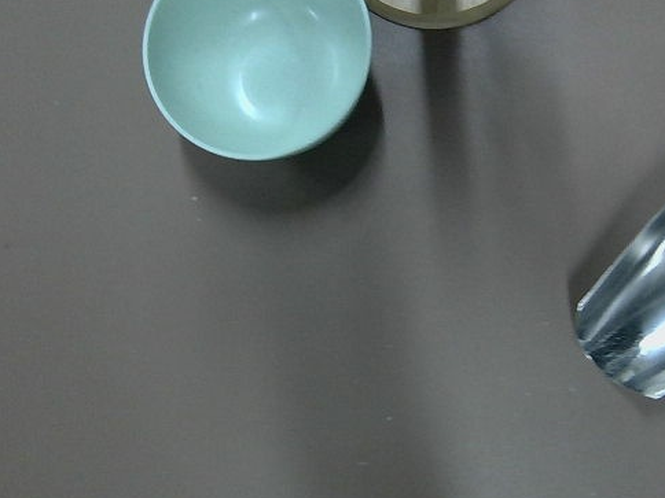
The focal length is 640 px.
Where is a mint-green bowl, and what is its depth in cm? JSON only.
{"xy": [257, 36], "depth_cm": 41.2}
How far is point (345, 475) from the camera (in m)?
0.396
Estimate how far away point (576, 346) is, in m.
0.392
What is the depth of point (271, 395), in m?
0.403
